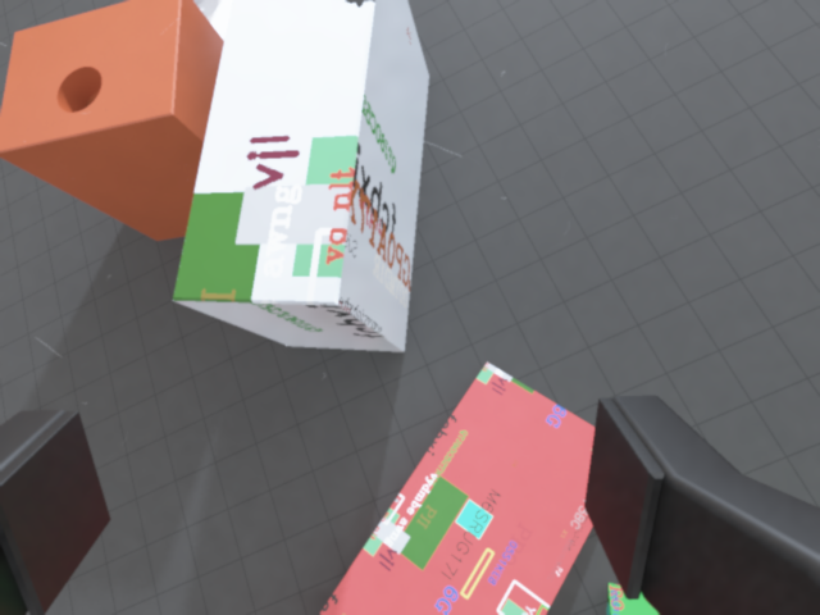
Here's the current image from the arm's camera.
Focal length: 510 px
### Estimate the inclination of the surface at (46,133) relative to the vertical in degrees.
89

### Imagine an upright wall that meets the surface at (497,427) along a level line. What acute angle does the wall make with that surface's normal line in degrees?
12

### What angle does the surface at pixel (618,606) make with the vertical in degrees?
39

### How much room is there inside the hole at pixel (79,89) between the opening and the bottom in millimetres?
10

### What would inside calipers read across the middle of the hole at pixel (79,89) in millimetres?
17

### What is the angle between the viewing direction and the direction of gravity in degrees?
19

